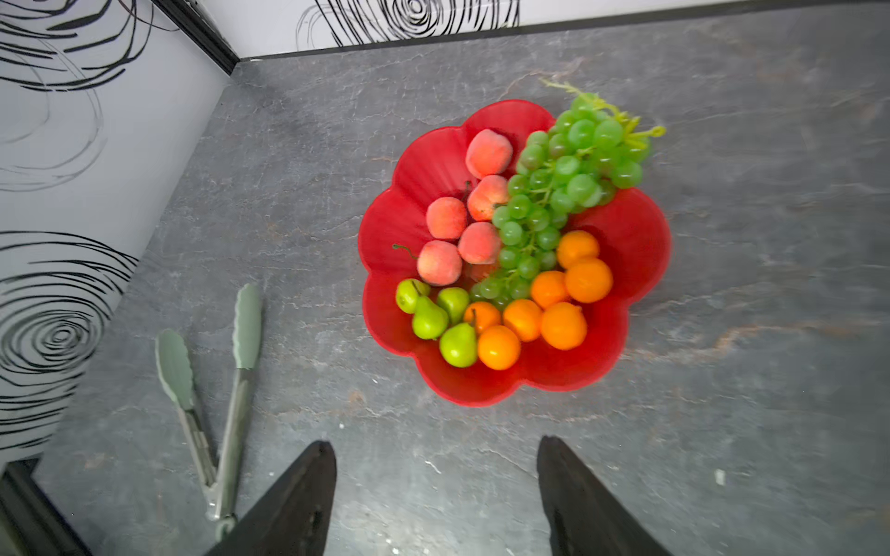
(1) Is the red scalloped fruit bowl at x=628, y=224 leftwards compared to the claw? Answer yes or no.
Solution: no
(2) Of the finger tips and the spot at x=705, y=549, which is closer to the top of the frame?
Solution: the finger tips
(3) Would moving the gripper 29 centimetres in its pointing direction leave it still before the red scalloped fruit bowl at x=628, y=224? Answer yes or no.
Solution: no
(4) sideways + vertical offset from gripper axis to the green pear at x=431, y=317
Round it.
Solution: left by 1 centimetre / down by 6 centimetres
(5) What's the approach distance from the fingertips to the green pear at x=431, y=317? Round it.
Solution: roughly 16 centimetres
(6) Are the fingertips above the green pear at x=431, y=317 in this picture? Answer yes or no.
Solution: no
